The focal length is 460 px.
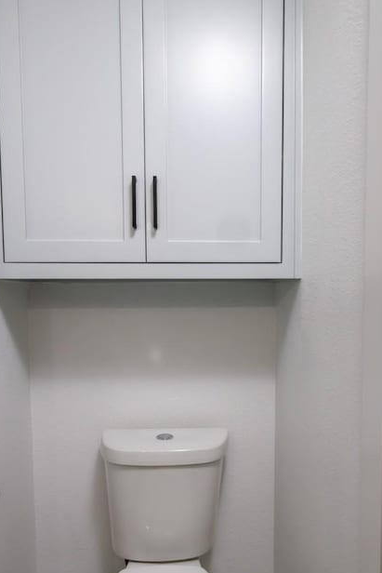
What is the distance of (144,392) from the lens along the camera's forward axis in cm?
159

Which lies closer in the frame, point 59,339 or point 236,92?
point 236,92

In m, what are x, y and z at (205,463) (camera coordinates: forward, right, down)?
(1.36, 0.05, 0.54)

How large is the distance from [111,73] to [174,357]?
34.7 inches

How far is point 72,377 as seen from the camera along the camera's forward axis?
62.5 inches

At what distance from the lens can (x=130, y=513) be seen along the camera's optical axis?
135 centimetres

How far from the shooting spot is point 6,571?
4.25 ft

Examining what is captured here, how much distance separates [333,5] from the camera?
1054 mm

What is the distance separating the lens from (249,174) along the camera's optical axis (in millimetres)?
1330

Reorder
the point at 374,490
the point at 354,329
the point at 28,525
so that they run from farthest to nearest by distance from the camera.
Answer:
the point at 28,525
the point at 354,329
the point at 374,490

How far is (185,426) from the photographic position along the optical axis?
5.18 ft

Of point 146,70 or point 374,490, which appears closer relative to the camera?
point 374,490

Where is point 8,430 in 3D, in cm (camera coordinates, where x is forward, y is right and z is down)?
(137, -54, 43)

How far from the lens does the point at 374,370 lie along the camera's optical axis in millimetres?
771

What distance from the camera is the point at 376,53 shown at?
799mm

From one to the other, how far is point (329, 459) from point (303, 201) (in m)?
0.69

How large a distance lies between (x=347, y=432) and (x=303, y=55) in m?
1.00

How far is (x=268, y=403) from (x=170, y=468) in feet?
1.44

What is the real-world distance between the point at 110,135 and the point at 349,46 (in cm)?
65

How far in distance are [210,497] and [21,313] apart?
33.5 inches

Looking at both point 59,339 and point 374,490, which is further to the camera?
point 59,339

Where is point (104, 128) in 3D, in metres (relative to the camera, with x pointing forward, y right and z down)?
(1.31, -0.23, -0.43)

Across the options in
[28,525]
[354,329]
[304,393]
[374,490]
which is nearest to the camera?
[374,490]
